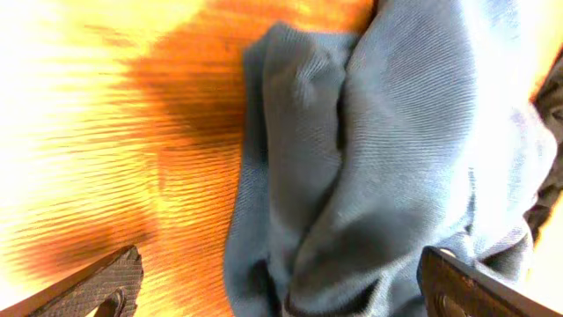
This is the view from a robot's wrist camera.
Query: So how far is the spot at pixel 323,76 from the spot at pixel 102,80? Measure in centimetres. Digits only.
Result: 7.3
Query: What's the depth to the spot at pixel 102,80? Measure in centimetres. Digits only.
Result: 8.4
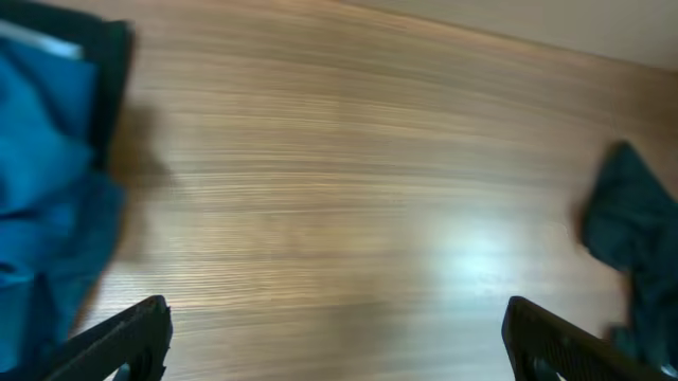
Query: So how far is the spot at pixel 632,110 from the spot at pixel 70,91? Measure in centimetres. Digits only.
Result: 78.7
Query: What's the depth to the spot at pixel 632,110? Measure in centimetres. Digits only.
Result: 58.6
